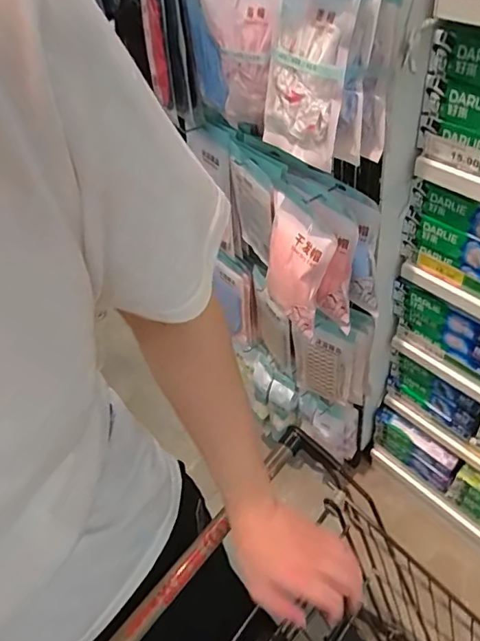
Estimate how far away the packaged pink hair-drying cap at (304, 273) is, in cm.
76.4
